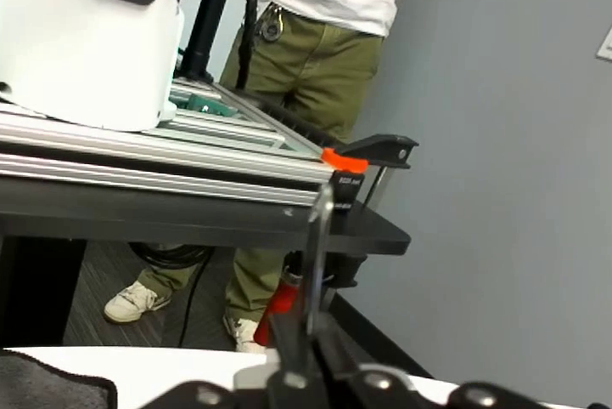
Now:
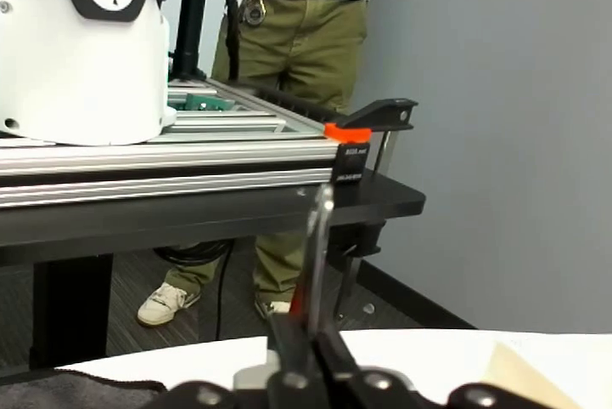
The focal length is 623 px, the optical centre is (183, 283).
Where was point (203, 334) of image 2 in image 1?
[166, 339]
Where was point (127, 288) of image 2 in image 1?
[98, 280]
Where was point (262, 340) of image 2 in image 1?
[226, 353]
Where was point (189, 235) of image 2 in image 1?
[168, 234]
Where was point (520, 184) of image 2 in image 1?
[500, 245]
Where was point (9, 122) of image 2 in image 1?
[2, 86]
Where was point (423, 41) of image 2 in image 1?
[430, 89]
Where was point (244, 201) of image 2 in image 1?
[229, 210]
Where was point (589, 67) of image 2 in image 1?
[584, 143]
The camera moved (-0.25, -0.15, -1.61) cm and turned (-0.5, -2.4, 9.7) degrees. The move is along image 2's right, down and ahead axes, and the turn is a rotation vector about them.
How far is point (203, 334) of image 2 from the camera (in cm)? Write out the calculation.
Same point in image 1: (166, 339)
Lens distortion: small
Corrected for the turn = (166, 339) rotated by (0.5, 2.4, -9.7) degrees = (201, 333)
Parallax in x = 201 - 203 = -2 px, too small to triangulate
Estimated depth ≈ 189.4 cm
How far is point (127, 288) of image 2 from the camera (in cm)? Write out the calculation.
Same point in image 1: (98, 280)
Lens distortion: small
Corrected for the turn = (98, 280) rotated by (0.5, 2.4, -9.7) degrees = (125, 287)
Parallax in x = 125 - 127 = -2 px, too small to triangulate
Estimated depth ≈ 209.9 cm
